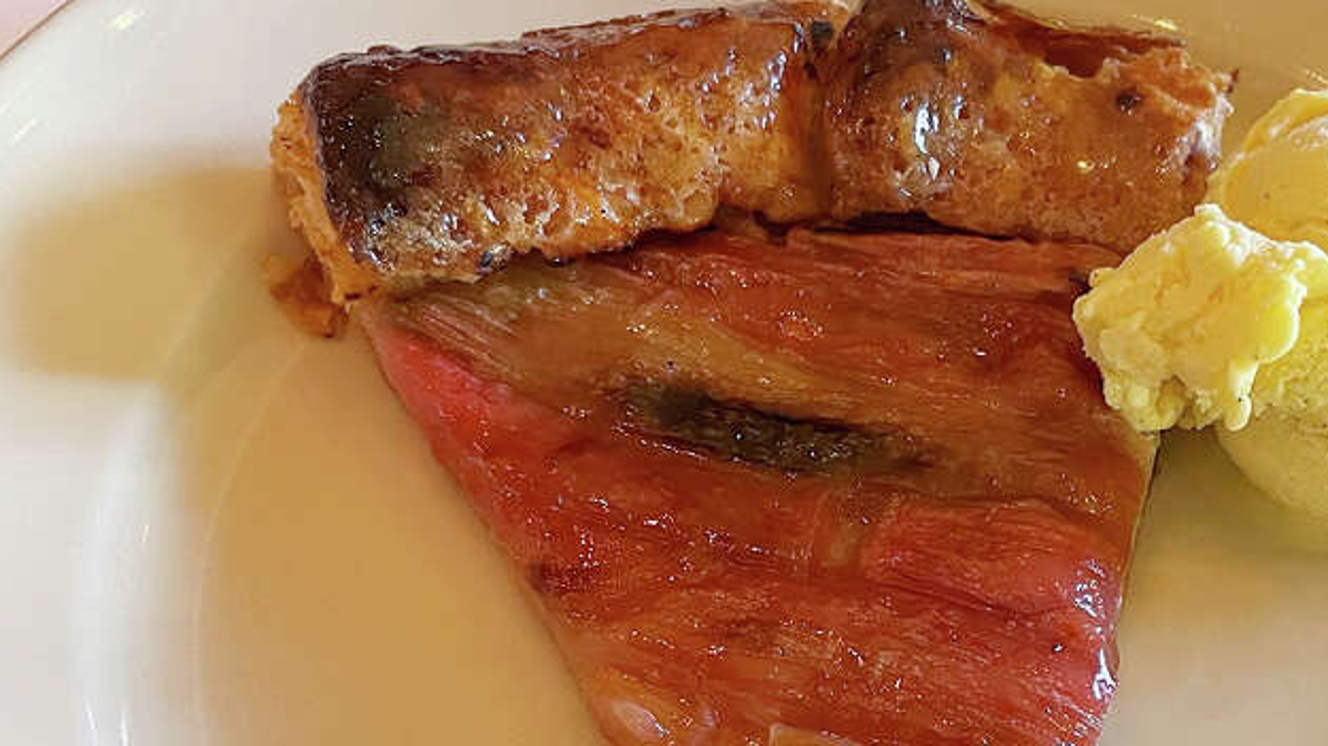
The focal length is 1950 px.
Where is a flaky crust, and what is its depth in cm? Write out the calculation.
Position in the image: (738, 130)
Edges: (270, 160), (1227, 107)
Apparent size = sqrt((1227 - 270)**2 + (160 - 107)**2) = 958 px
Real size ~ 11.7 cm
Distance from the camera = focal length * real size / apparent size = 1950 * 11.7 / 958 = 23.8 cm
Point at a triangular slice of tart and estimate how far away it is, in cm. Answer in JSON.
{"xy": [825, 628], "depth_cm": 21.8}
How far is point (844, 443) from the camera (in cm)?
22.9
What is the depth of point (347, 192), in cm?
22.7
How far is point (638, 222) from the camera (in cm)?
23.9
